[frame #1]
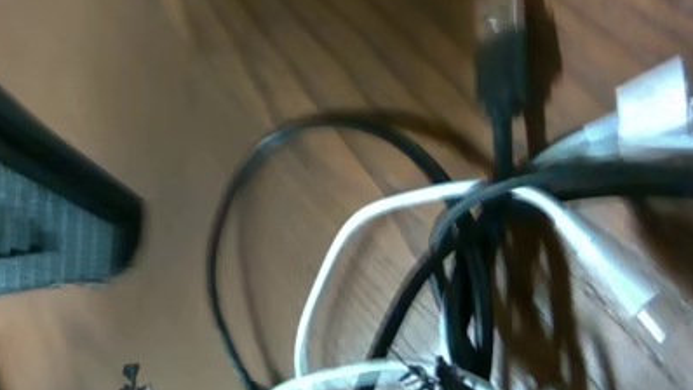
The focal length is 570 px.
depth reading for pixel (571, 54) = 5.8 inches
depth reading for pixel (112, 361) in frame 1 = 12.3 inches
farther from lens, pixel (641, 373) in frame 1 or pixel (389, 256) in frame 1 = Pixel (389, 256) in frame 1
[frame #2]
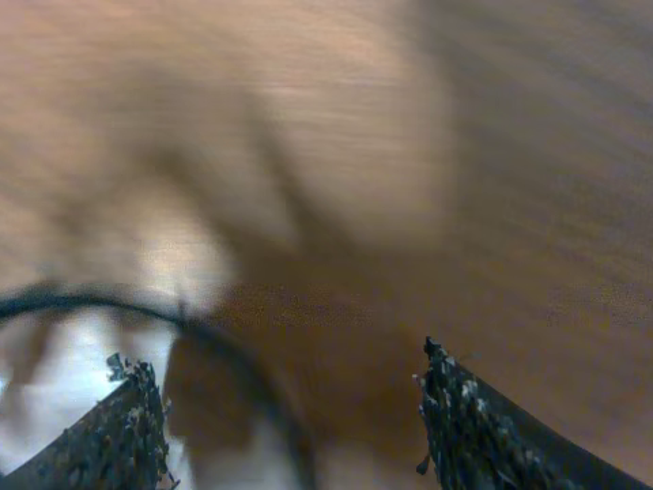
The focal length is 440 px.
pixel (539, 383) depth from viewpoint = 4.3 inches
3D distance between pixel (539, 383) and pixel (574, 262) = 1.2 inches
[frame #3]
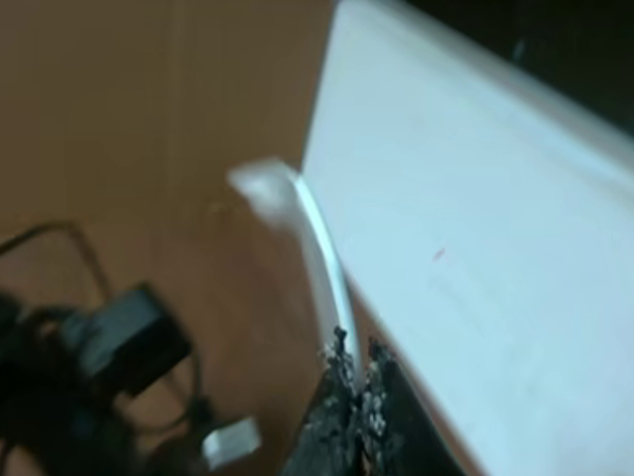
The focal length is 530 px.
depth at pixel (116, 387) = 14.5 inches
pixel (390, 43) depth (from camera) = 26.5 inches
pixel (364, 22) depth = 28.1 inches
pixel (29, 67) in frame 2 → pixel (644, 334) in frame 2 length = 6.5 inches
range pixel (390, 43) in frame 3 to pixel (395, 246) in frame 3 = 10.5 inches
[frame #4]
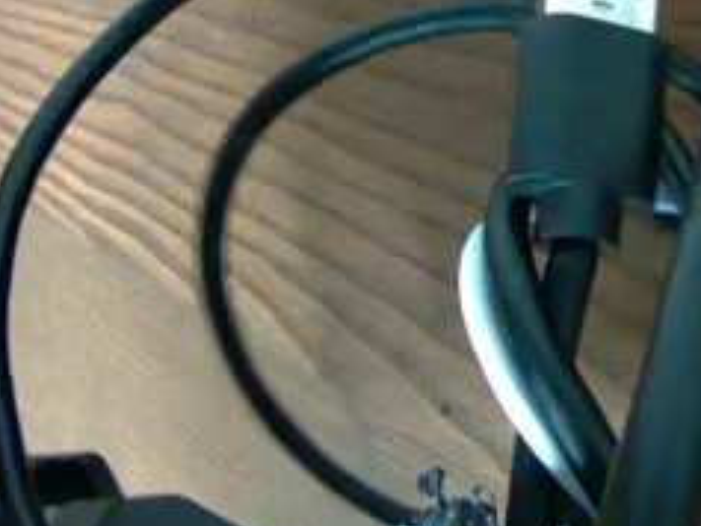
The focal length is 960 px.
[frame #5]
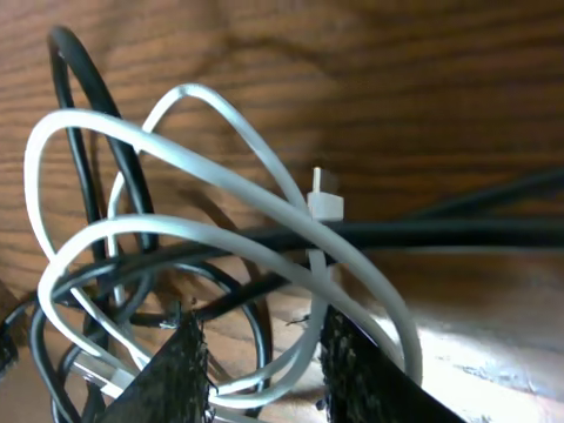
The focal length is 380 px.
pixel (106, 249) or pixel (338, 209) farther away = Pixel (106, 249)
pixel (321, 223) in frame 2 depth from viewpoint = 4.2 inches
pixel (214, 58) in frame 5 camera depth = 4.4 inches
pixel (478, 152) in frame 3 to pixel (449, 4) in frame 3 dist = 9.7 inches
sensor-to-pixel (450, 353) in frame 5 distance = 4.1 inches
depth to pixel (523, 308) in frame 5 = 3.7 inches
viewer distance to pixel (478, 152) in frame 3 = 22.1 inches
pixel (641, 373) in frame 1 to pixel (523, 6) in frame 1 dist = 3.7 inches
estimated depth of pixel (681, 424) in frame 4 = 2.8 inches
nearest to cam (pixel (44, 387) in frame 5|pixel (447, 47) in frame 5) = Pixel (447, 47) in frame 5
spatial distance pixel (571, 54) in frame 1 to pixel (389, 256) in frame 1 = 3.0 inches
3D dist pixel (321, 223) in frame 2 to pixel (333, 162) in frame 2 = 0.6 inches
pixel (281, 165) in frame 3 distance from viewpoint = 35.5 inches
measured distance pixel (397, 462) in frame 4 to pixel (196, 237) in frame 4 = 4.1 inches
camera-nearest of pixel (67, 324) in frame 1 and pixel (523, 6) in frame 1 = Pixel (523, 6) in frame 1
